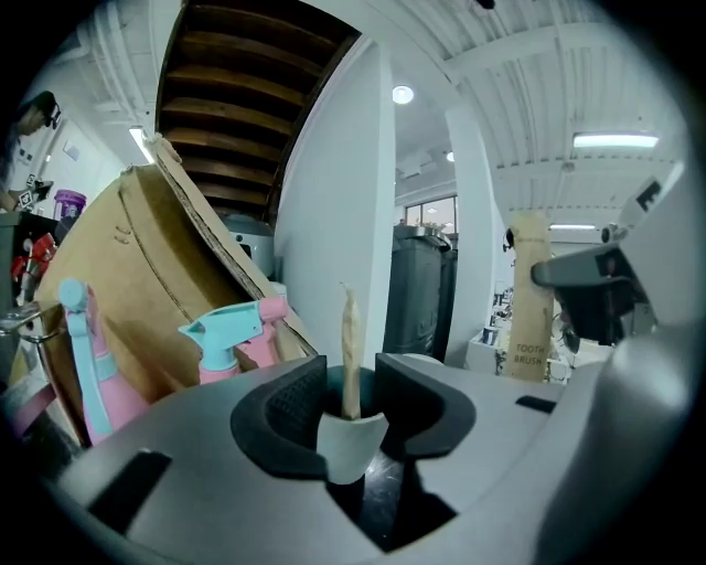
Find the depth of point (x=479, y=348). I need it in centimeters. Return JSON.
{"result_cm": 60.3}
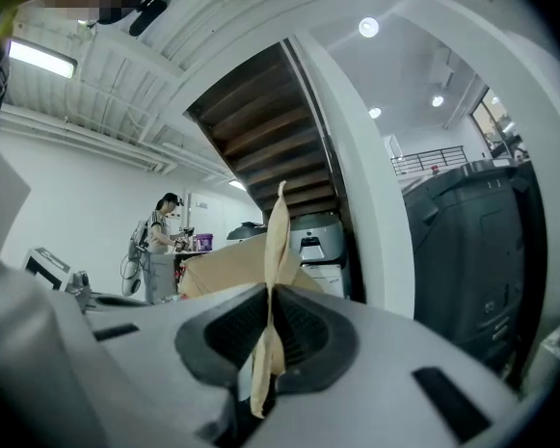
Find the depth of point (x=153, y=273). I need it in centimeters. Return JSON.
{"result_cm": 92.2}
